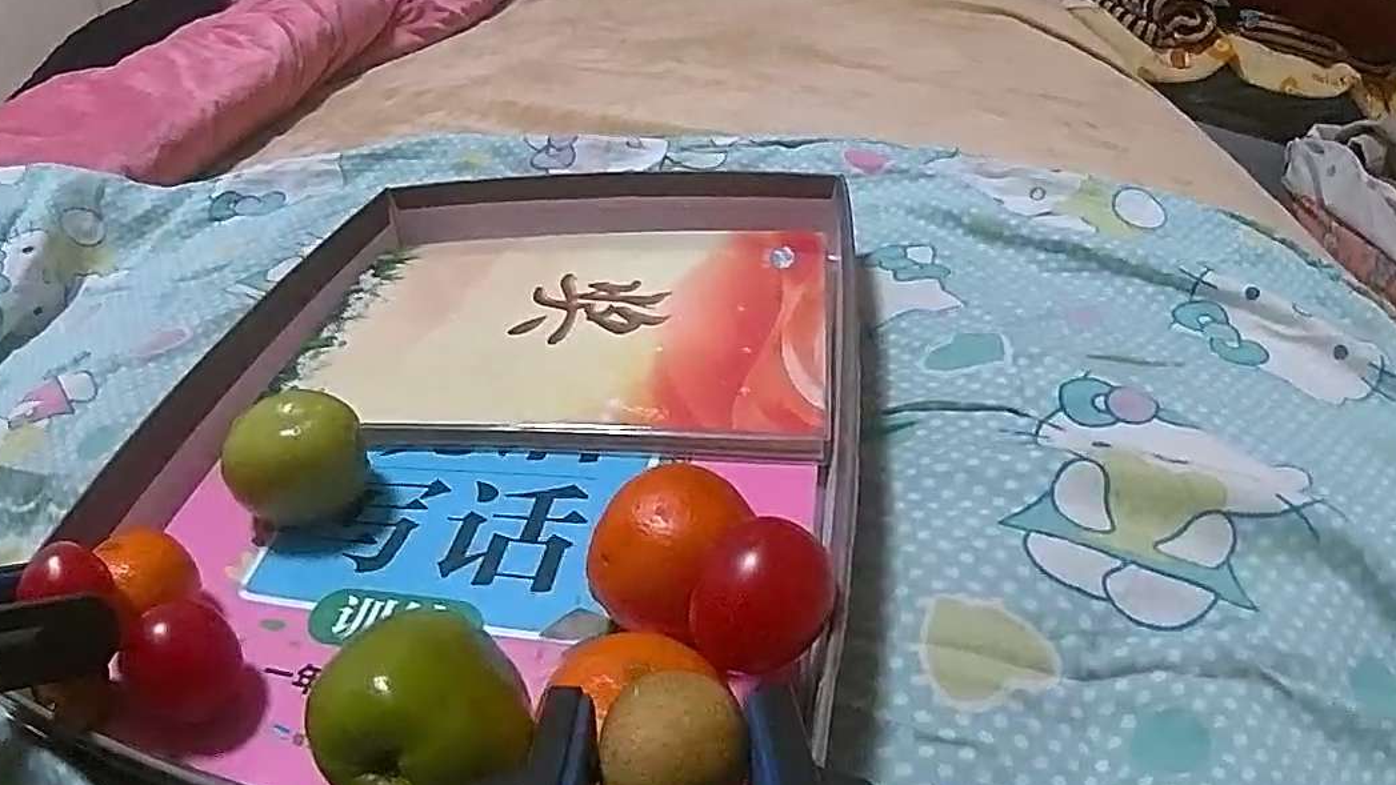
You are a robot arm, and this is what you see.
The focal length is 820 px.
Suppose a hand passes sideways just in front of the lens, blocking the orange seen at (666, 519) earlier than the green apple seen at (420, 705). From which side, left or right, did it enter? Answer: Right.
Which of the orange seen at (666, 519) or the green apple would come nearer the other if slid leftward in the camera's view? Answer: The orange.
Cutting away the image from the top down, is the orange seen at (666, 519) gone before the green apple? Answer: Yes.
